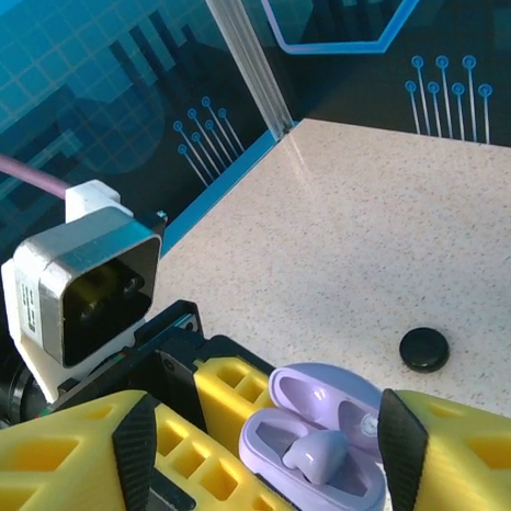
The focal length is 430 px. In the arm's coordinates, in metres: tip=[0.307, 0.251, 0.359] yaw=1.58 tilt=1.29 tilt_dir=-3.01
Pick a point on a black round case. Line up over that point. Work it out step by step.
Black round case: pixel (423, 349)
Going straight down, the gripper lands at: (329, 478)
Error right in the picture ≈ 0.039 m
Error up in the picture ≈ 0.202 m
Picture right, in the arm's axes = (cos(yaw), sin(yaw)) = (cos(1.58), sin(1.58)) = (-0.009, 1.000)
Picture up, in the arm's axes = (-sin(yaw), cos(yaw)) = (-1.000, -0.009)
Move = error right · picture right + error up · picture up = 0.039 · (-0.009, 1.000) + 0.202 · (-1.000, -0.009) = (-0.202, 0.037) m
Target = tip + move = (0.307, 0.251) + (-0.202, 0.037) = (0.105, 0.288) m
Distance to move = √((-0.202)² + 0.037²) = 0.205 m
Lined up before moving (within 0.02 m)? 0.205 ≥ 0.02, so no
